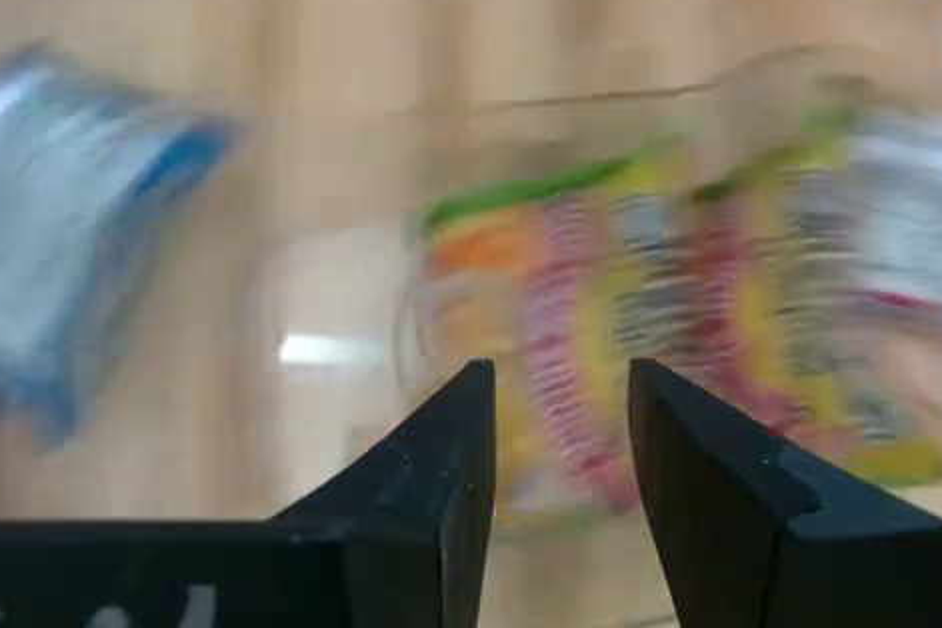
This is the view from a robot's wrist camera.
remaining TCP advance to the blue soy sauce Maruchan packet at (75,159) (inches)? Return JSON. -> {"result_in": 6}
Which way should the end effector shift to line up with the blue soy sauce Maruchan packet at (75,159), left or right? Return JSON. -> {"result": "left"}
